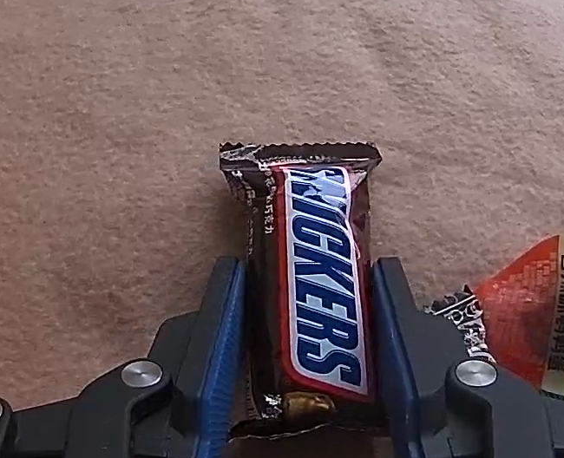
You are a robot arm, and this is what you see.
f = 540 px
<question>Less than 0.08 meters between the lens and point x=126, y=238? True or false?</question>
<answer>false</answer>
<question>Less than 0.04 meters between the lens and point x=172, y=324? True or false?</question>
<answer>false</answer>
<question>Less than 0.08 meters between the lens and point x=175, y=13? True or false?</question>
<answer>false</answer>
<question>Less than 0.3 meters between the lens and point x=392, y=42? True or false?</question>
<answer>true</answer>
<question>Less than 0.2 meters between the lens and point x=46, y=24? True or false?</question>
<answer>true</answer>
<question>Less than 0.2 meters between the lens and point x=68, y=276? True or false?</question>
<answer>true</answer>
